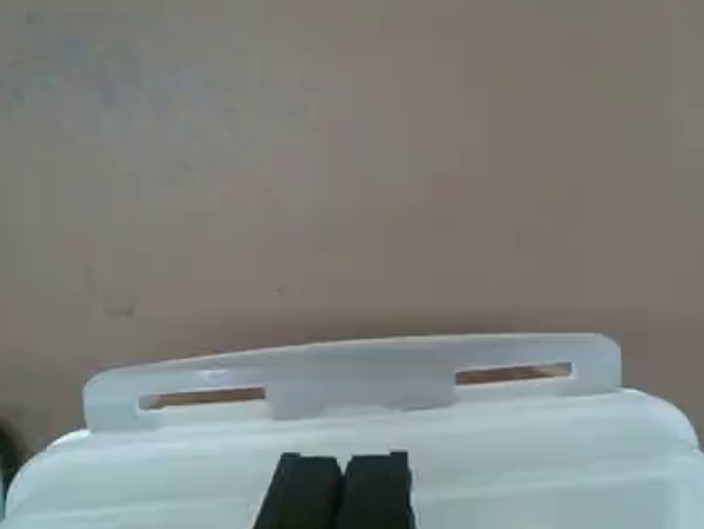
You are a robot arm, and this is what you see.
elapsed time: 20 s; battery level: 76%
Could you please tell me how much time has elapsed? The elapsed time is 20 seconds.
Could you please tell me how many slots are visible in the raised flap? Two slots
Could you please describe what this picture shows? A pale, translucent plastic container or lid with a slotted flap sits in front of a plain brownish surface, with two dark gripper fingers at the bottom edge.
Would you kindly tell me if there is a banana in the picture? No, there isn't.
Compute the depth of pixel (59, 331) in camera coordinates. A rough figure will do. approx. 31 centimetres
